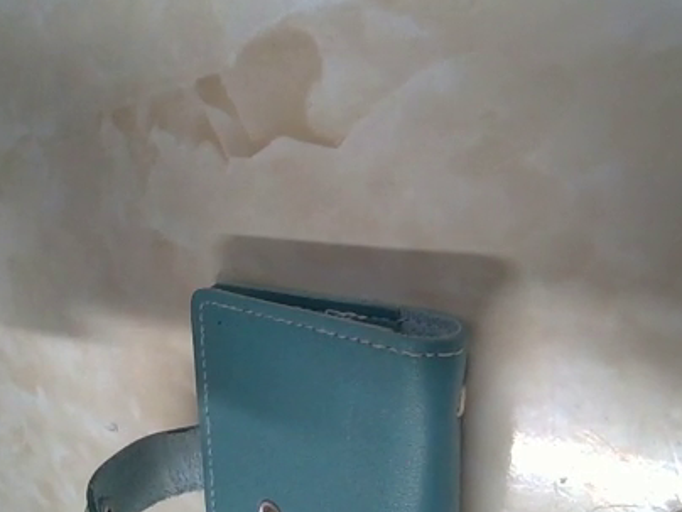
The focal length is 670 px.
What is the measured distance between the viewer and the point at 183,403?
0.651 feet

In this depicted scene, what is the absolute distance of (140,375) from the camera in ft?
0.685

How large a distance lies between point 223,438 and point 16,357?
13.5cm

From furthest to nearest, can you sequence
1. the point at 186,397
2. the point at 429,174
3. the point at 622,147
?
the point at 186,397 → the point at 429,174 → the point at 622,147

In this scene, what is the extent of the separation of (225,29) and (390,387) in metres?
0.094

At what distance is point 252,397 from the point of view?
15.2 centimetres

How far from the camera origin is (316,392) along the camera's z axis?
5.44 inches

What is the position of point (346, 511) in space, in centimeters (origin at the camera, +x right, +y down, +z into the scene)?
(0.1, 5.4, 13.7)

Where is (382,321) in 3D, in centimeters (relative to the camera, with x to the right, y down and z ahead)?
(0.9, 1.4, 14.1)

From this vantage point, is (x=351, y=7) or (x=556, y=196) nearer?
(x=556, y=196)

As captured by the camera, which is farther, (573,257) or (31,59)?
(31,59)

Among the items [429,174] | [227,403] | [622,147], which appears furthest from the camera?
[227,403]

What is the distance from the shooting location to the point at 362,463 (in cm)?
13.3

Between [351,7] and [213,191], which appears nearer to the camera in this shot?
[351,7]

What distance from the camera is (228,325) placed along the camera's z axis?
0.153 metres

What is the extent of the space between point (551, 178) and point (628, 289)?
2.4 centimetres

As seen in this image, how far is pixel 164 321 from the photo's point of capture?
0.196 m

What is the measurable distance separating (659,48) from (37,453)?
0.833 feet

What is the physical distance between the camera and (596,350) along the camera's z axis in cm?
12.1

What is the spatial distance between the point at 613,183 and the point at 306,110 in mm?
70

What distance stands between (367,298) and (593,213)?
0.054 m

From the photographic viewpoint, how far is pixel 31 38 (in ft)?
0.693

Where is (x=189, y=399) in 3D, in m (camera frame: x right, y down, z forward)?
(-0.045, 0.043, 0.196)
